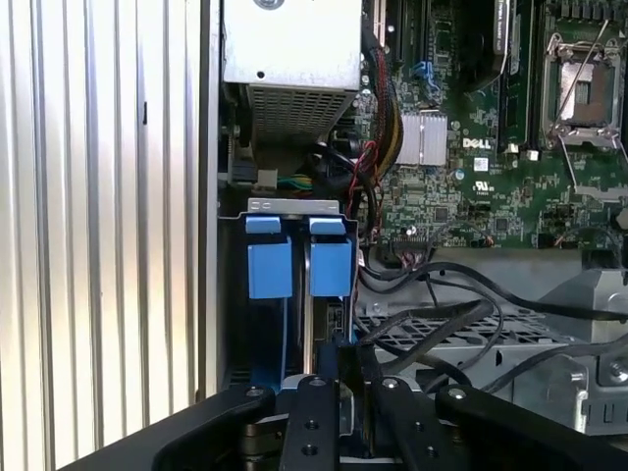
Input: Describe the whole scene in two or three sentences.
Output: An opened computer case is seen from above, with a green circuit board at the upper right and a metal box with a perforated side at the top centre. Blue plastic parts sit in the middle, and black cables run across the lower right. A ridged, silvery surface fills the left side, and dark gripper fingers reach in from the bottom.
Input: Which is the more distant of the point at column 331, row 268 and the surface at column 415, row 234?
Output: surface at column 415, row 234
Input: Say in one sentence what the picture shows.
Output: The picture shows a robot gripper reaching into the inside of an opened desktop computer.
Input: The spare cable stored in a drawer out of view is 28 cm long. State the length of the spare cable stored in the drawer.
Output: 28 cm
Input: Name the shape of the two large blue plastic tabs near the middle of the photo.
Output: Roughly rectangular
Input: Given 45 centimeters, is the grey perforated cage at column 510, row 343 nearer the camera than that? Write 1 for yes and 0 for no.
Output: 1
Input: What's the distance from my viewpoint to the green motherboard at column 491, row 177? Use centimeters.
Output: 34
